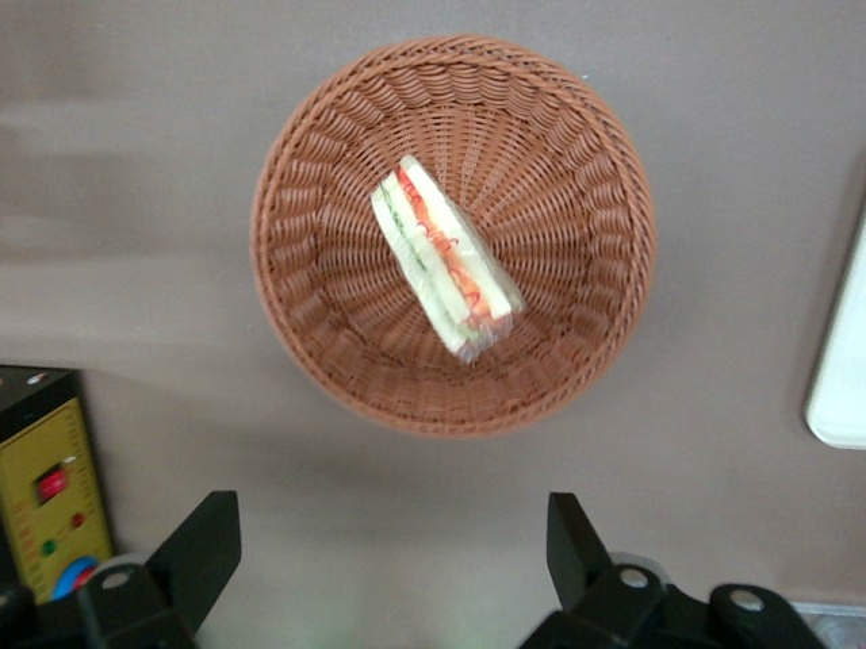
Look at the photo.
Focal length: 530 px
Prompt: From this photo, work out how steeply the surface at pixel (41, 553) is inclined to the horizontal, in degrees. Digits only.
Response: 88

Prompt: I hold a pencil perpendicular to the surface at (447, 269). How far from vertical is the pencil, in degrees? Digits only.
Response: 41

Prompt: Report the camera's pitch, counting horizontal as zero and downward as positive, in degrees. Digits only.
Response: 71

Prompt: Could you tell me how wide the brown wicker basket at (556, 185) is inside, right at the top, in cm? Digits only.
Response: 27

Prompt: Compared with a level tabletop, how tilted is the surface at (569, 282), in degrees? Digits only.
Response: 4

